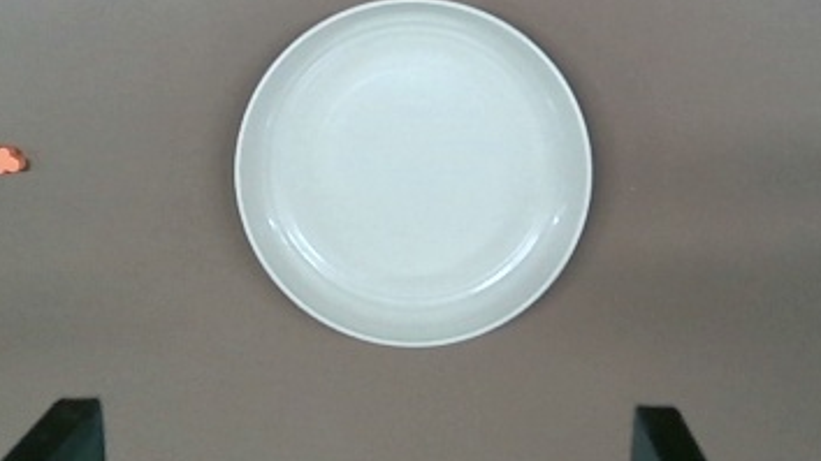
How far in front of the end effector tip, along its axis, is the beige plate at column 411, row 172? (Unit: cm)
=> 35.6 cm.
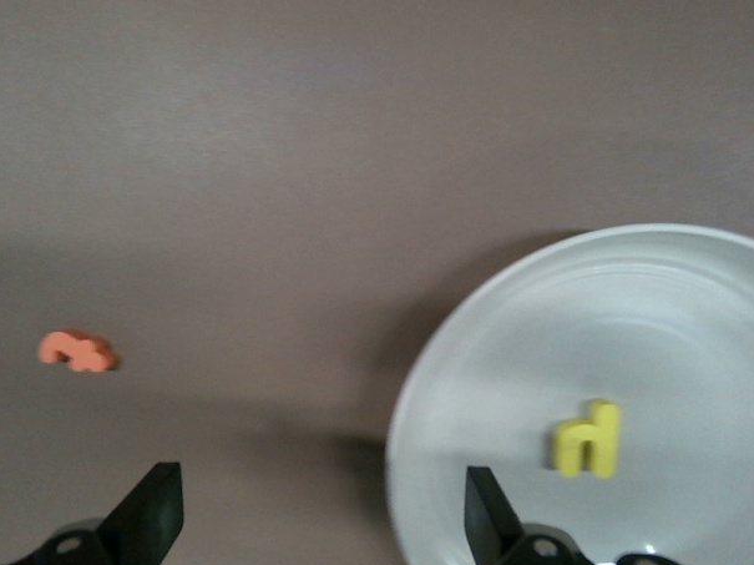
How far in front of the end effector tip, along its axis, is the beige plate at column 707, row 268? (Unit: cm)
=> 3.1 cm.
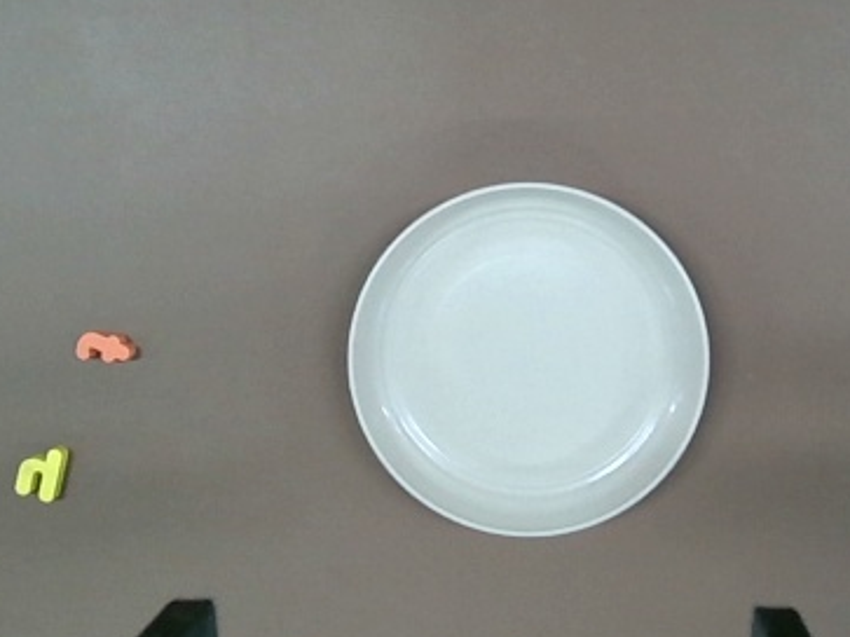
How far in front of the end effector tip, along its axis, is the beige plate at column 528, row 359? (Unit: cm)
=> 35.5 cm.
